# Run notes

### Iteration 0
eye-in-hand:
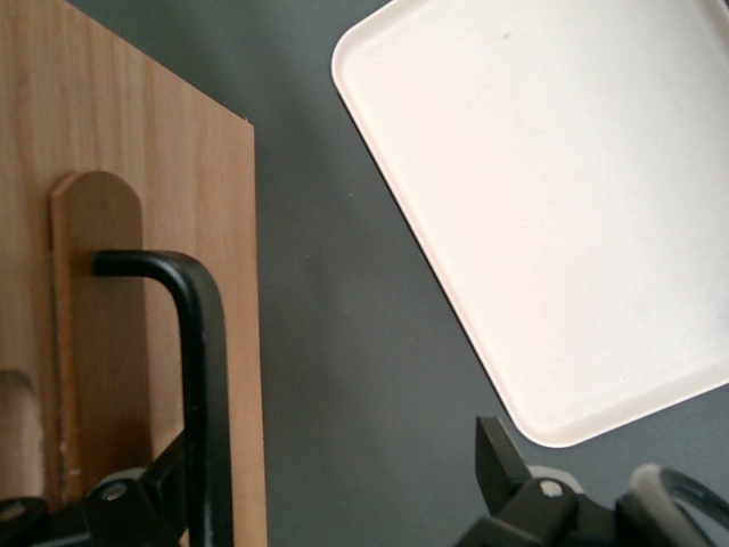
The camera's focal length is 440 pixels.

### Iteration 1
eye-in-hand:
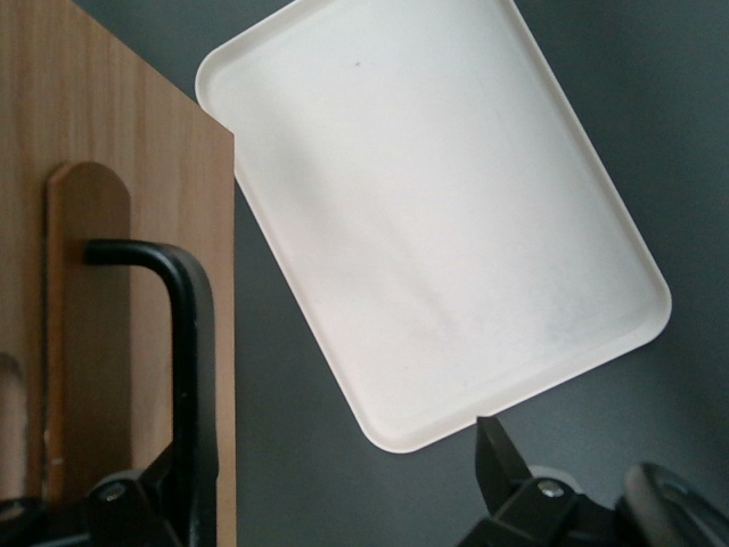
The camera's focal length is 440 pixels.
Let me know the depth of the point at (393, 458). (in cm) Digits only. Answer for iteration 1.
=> 37.7

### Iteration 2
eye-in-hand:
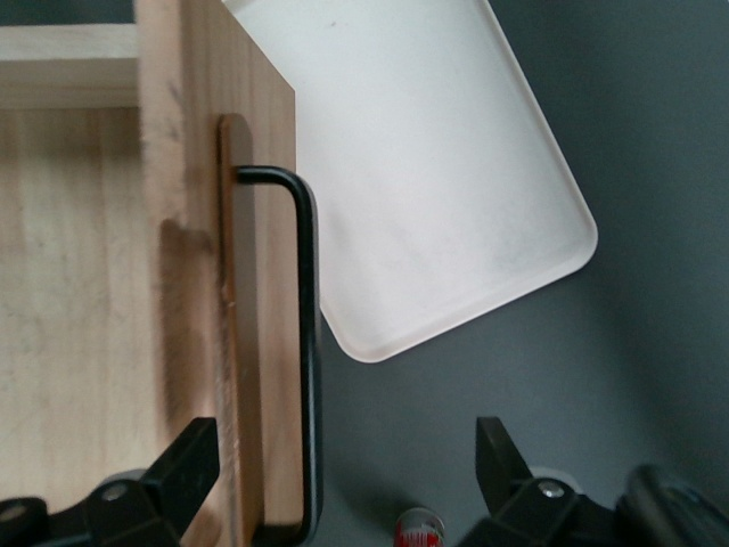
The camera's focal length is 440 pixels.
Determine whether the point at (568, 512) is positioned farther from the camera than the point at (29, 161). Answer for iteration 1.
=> no
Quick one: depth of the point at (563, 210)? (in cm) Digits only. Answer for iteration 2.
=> 40.8
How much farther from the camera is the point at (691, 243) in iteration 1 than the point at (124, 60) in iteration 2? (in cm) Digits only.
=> 17.9
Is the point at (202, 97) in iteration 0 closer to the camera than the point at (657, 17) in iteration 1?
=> yes
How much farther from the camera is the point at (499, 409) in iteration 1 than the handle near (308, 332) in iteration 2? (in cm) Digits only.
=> 18.8
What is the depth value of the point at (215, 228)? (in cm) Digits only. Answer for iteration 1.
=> 21.6
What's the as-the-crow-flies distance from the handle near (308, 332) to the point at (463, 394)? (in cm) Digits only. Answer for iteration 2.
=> 31.2
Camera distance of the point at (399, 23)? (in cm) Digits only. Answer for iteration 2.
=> 40.7
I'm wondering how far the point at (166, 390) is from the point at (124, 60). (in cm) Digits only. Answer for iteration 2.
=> 12.3
